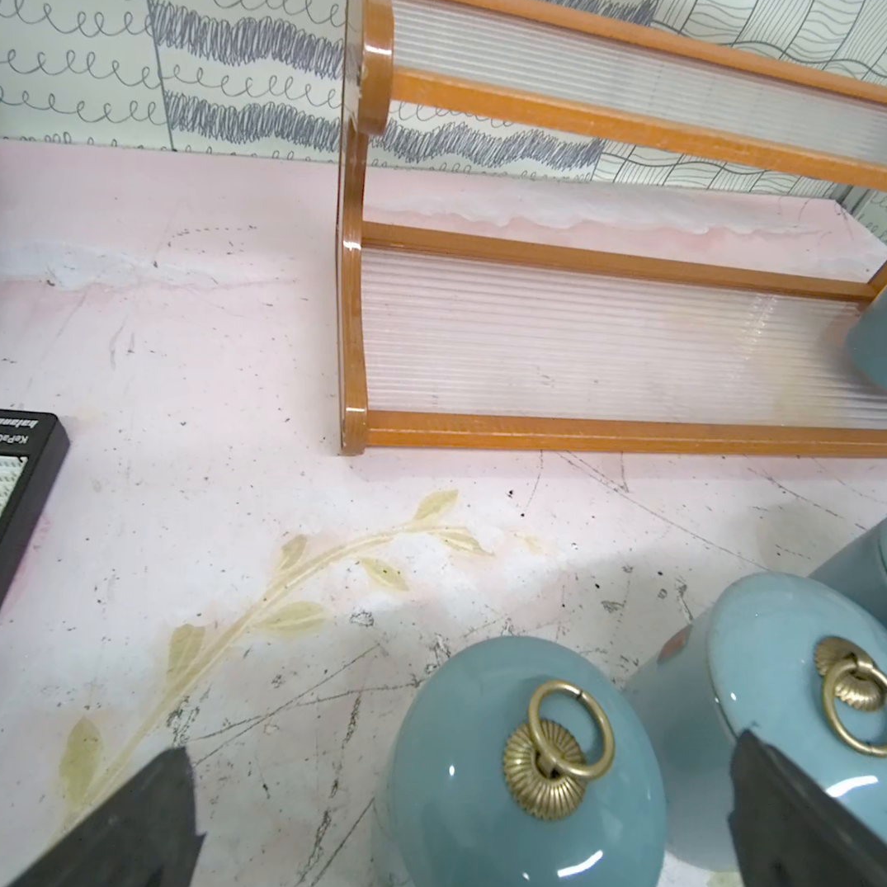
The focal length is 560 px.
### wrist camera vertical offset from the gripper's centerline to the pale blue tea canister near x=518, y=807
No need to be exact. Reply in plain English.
0.04 m down.

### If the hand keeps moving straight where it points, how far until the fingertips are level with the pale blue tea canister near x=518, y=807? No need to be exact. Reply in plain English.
About 0.02 m.

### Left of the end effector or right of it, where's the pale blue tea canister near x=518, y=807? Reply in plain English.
Right for the pale blue tea canister near x=518, y=807.

